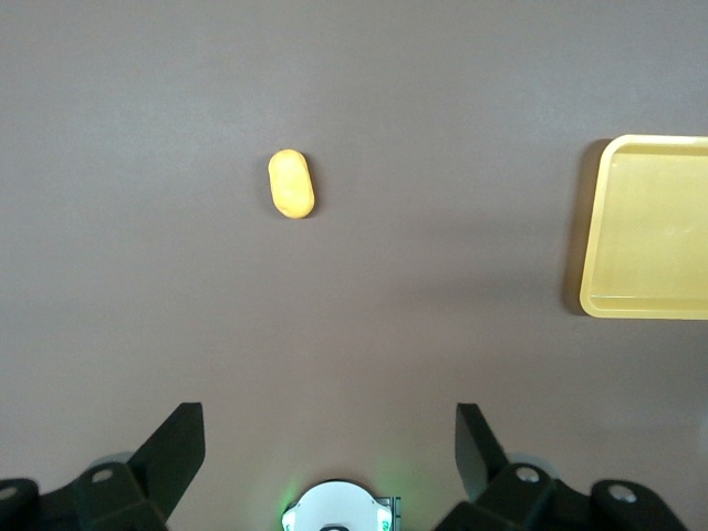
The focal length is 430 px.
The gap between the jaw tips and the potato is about 413 mm.
